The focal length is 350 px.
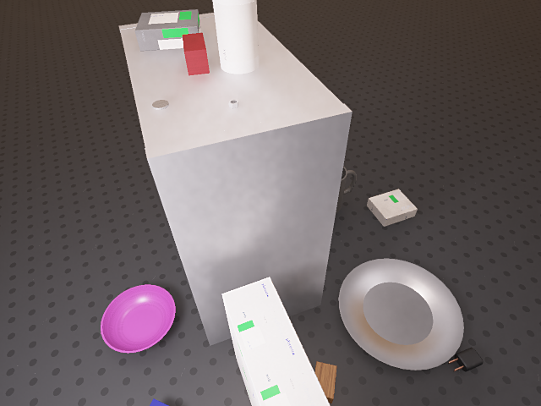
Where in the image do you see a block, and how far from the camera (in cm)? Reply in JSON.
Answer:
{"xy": [195, 53], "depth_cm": 42.3}

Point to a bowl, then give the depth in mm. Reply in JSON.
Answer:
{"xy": [138, 318], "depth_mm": 647}

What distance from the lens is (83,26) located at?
172.9 centimetres

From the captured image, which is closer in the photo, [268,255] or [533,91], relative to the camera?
[268,255]

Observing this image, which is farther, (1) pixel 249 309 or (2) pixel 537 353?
(2) pixel 537 353

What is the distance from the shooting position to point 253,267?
1.644 ft

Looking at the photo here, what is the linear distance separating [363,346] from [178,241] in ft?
1.219

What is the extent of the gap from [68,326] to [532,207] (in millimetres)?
1017

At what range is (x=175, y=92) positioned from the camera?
41.0 centimetres

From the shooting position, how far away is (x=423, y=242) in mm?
762

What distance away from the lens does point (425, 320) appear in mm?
633

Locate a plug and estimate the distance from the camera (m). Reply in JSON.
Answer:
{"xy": [467, 359], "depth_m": 0.571}

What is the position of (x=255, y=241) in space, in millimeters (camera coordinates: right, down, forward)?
(-19, 50, 463)

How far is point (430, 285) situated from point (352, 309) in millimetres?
163

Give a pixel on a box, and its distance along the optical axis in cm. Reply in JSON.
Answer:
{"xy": [391, 207], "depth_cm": 80.0}

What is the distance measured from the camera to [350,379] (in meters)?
0.570

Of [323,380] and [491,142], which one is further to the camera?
[491,142]

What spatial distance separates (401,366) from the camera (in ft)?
1.855

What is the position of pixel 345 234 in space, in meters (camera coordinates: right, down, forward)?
(0.165, 0.070, 0.781)

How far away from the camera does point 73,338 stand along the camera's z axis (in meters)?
0.627

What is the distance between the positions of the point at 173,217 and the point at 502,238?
0.717 meters
